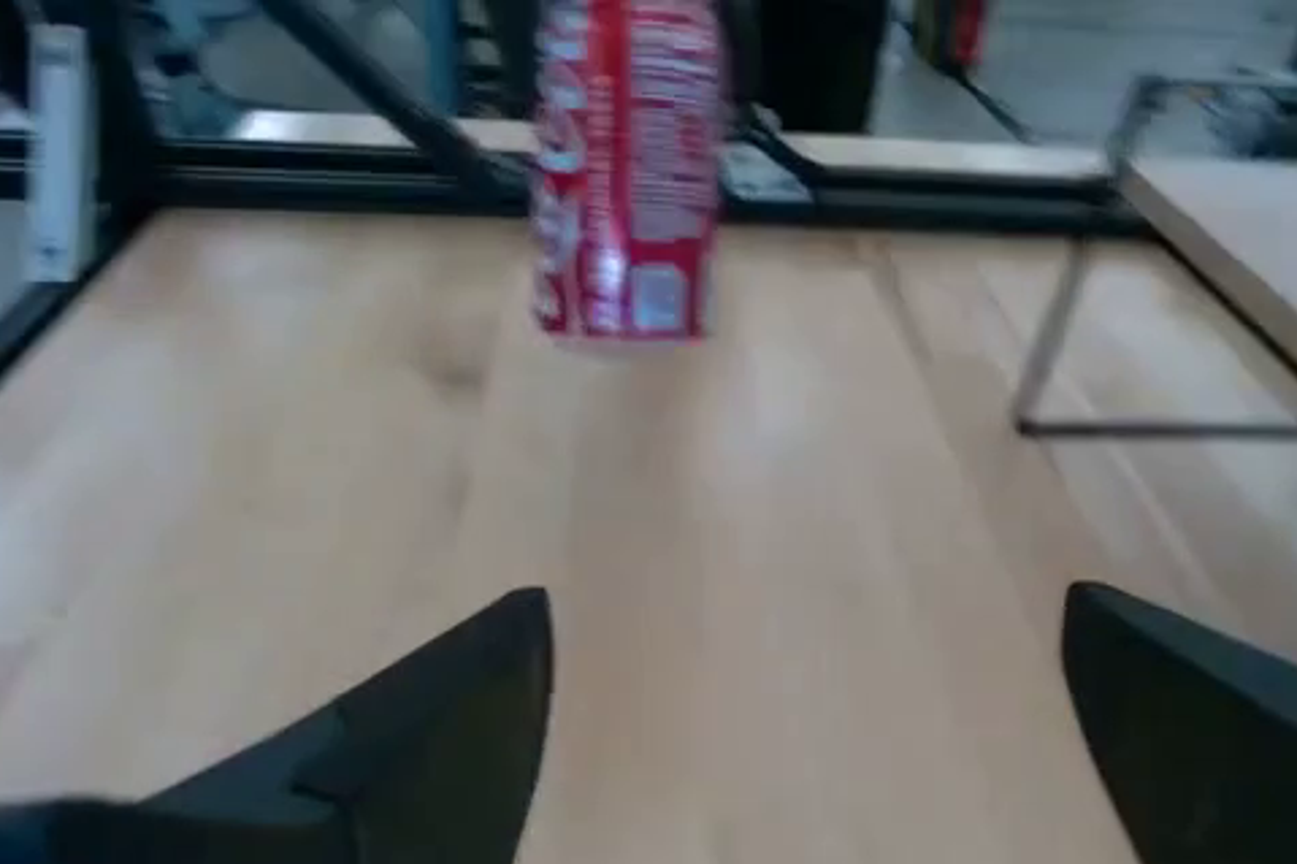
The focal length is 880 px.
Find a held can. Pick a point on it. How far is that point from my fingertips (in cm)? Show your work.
Where the fingertips would meet: at (806, 640), depth ~ 10.9 cm
Held can: at (629, 163), depth ~ 28.0 cm
Forward = object depth - fingertip depth = 28.0 - 10.9 = 17.1 cm
Right of the fingertips ~ -4.0 cm
Down from the fingertips ~ -12.3 cm
Straight-line distance = sqrt(forward**2 + right**2 + down**2) = sqrt(17.1**2 + (-4.0)**2 + (-12.3)**2) = 21.4 cm
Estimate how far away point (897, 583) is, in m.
0.375
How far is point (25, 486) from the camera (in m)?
0.379
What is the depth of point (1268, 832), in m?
0.072
